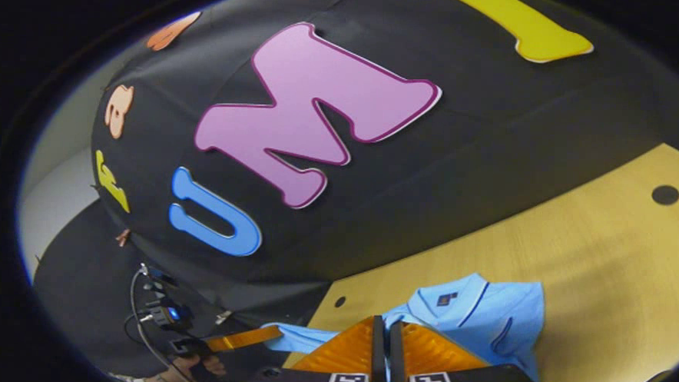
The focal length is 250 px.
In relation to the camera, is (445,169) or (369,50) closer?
(369,50)

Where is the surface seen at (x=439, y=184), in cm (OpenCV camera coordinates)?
(18.9, -1.6, 43.7)

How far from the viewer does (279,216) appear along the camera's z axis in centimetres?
56.4

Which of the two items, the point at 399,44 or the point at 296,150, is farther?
the point at 296,150

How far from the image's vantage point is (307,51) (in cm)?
31.8

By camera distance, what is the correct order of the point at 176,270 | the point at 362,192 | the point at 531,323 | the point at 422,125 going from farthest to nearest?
the point at 176,270 > the point at 362,192 > the point at 422,125 > the point at 531,323

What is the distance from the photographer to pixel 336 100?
0.365 metres

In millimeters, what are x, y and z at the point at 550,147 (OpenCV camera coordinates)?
(365, -106, 312)

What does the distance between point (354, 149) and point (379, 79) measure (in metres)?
0.144

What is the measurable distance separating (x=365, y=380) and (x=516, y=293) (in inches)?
14.18

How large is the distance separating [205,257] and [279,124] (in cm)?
58.3

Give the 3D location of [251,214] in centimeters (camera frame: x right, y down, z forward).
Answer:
(-21.6, 6.0, 57.0)

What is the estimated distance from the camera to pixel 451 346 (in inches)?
3.21

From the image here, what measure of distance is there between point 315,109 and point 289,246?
0.404m

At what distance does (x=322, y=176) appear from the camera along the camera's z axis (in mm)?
466

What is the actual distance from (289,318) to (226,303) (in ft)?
0.840

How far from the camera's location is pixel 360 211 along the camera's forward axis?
51.9 centimetres

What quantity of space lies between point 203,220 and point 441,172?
615 mm

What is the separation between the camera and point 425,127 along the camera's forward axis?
1.201 ft

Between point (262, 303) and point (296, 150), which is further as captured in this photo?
point (262, 303)

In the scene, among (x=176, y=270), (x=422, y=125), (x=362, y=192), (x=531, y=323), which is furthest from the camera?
(x=176, y=270)

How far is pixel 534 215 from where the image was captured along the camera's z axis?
383 mm

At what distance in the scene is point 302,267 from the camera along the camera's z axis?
0.687 meters
